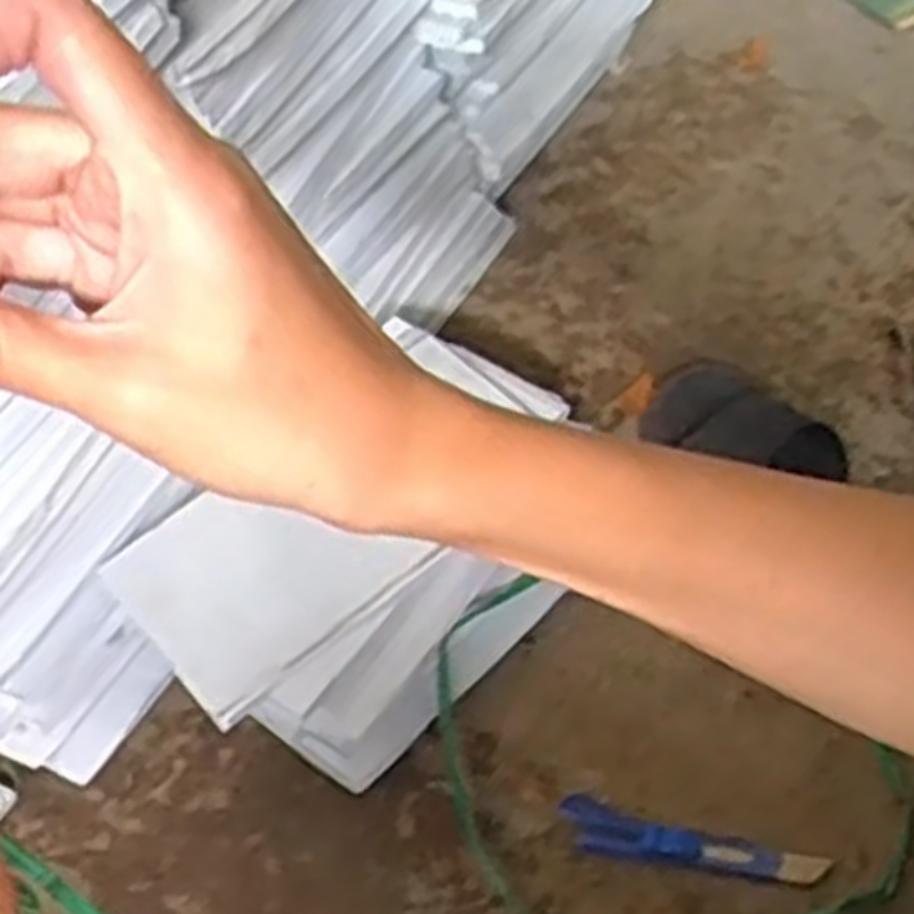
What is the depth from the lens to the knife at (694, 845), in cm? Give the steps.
Edge pixels: (560, 812), (822, 882)
Physical size parallel to the image plane ≈ 16.1 cm
Apparent size = √((822 − 560)² + (882 − 812)²) = 271 px
Focal length ≈ 1300 px
Distance = focal length × physical size ÷ apparent size = 1300 × 16.1 ÷ 271 = 77.2 cm
